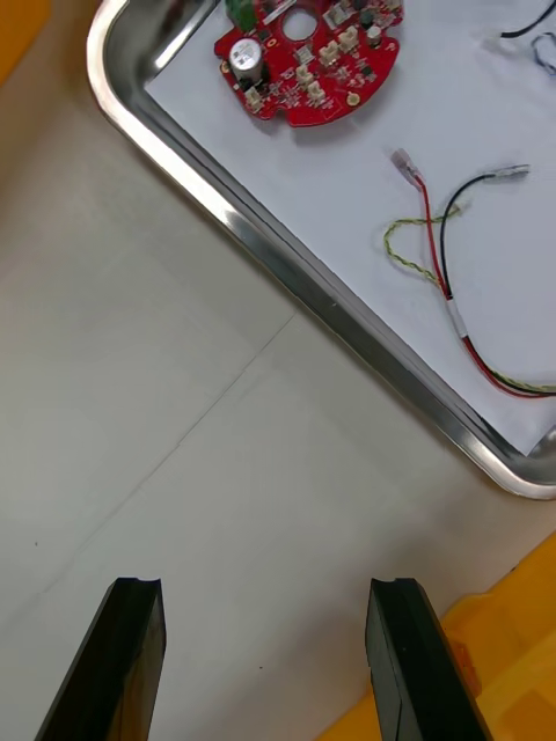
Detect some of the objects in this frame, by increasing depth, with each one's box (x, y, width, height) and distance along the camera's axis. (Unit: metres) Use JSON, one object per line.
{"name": "red circuit board", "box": [214, 0, 189, 127], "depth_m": 0.230}
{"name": "metal tray", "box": [87, 0, 469, 499], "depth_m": 0.240}
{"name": "white paper sheet", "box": [148, 0, 408, 454], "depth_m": 0.240}
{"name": "yellow plastic bin", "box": [319, 535, 237, 206], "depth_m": 0.249}
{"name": "red and black wire", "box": [414, 173, 142, 226], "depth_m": 0.255}

